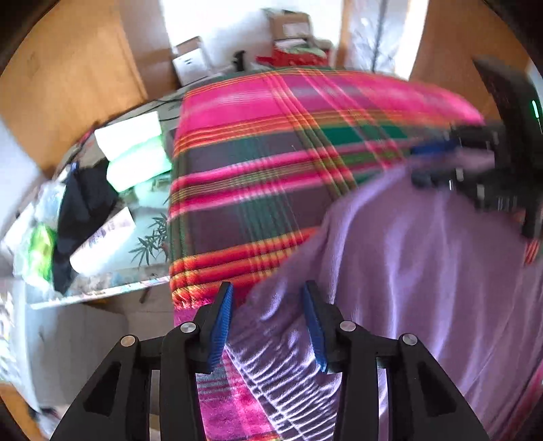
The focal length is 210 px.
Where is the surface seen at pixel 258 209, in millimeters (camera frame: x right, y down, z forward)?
(-9, -18, 159)

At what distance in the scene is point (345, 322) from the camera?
0.253ft

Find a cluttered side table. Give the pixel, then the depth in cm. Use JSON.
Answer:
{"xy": [143, 271], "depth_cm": 27.1}

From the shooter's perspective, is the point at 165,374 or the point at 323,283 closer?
the point at 165,374

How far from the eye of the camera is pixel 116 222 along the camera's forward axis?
0.30 metres

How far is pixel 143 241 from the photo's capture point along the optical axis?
0.966ft

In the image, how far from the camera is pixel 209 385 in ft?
0.34

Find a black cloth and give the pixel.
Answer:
(81, 210)

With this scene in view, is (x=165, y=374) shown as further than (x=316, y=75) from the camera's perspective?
No

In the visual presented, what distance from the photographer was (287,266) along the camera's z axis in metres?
0.13

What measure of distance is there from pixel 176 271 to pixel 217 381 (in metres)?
0.08

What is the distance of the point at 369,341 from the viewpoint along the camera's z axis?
2.53 inches

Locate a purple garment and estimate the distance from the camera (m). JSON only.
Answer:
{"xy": [424, 254], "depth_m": 0.125}

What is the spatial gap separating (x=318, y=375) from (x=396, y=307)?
2.55 inches

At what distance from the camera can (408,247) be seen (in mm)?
129

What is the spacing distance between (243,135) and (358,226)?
14.5 centimetres

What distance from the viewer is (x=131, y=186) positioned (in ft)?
1.12

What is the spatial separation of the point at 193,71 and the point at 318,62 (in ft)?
2.11

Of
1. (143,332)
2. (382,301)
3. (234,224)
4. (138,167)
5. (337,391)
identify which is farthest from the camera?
(143,332)

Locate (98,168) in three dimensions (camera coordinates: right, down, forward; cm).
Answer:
(-40.3, -15.3, 35.2)
